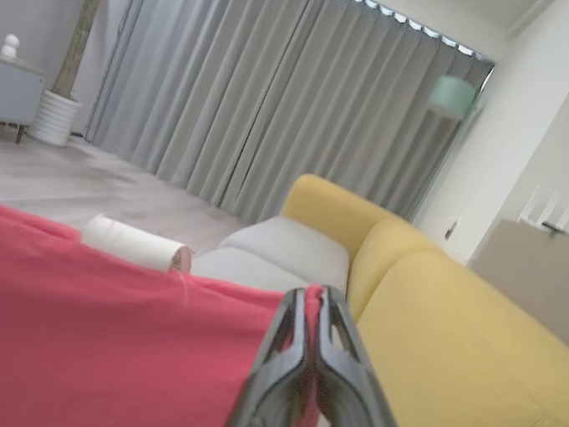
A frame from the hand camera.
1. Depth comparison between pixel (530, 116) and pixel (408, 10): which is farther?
That would be pixel (408, 10).
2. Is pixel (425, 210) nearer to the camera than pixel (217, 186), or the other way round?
It looks like pixel (425, 210) is nearer.
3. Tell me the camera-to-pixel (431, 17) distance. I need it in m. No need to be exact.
It's about 3.3m away.
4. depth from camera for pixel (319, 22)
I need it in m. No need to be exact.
About 3.5m from the camera.
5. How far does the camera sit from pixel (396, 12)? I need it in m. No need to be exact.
That's 3.3m.
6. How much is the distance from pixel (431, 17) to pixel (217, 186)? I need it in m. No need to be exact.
I'd say 2.2m.
